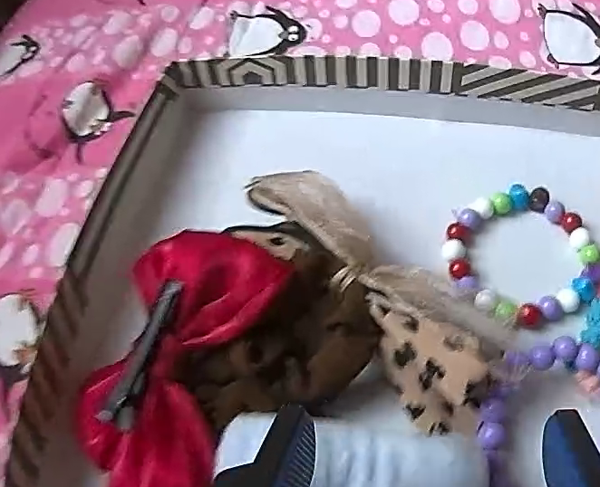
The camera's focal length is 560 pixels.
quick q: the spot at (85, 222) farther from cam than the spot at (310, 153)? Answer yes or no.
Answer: No
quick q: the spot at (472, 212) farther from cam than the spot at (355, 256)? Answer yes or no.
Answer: Yes
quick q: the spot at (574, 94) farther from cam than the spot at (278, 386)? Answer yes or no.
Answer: Yes
